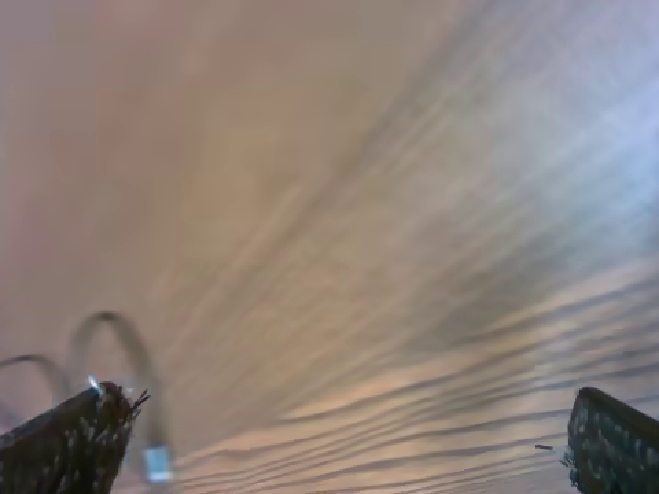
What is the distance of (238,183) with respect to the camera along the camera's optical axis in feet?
0.881

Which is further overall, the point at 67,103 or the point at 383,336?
the point at 67,103

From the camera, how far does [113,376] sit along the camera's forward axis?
40.3cm

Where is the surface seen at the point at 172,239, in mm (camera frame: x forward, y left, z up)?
(321, 110, 5)

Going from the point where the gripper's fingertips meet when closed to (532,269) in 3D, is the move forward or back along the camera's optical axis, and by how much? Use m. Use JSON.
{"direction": "forward", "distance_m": 0.068}

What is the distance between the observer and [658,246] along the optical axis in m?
0.136

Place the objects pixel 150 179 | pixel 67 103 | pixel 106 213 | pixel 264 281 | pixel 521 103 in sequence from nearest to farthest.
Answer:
pixel 521 103
pixel 264 281
pixel 150 179
pixel 106 213
pixel 67 103

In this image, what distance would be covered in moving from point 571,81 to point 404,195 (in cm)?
7.7

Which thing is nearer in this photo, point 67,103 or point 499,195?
point 499,195

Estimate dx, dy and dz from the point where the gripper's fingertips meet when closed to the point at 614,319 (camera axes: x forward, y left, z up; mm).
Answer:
(51, -92, 10)

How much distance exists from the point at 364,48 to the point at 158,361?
27.3cm

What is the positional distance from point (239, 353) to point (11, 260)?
0.436 m

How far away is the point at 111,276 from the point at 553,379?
35.1 cm

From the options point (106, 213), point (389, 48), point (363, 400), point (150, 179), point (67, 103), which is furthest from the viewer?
point (67, 103)

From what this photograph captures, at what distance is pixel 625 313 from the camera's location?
0.143m

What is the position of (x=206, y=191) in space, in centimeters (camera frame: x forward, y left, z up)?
(29.0, 7.8, 3.6)

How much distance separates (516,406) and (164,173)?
0.268 meters

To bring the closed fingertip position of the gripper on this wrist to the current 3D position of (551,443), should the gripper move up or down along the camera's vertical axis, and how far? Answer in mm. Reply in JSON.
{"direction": "down", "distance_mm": 40}

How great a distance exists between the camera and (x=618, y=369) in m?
0.146

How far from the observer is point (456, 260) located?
0.182 metres

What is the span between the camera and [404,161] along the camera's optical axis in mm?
194

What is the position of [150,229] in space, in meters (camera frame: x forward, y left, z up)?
(0.340, 0.133, 0.013)

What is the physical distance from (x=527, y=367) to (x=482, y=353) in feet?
0.060

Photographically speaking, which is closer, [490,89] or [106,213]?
[490,89]

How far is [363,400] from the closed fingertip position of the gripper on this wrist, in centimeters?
13.3

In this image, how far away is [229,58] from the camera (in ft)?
0.868

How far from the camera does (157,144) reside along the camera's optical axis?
1.063 feet
